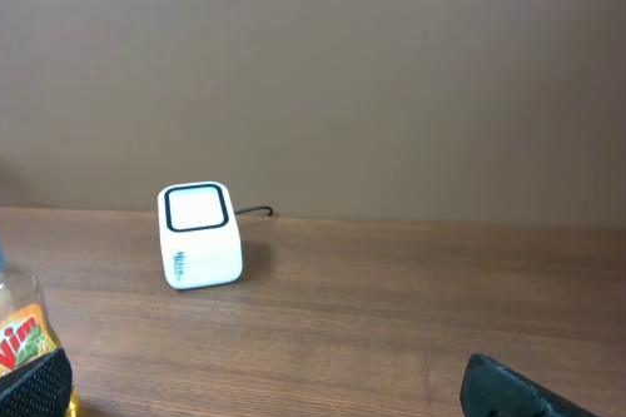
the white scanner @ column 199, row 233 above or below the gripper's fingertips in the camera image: Above
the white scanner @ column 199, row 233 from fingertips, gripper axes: Left by 7.9 centimetres; down by 13.3 centimetres; forward by 34.9 centimetres
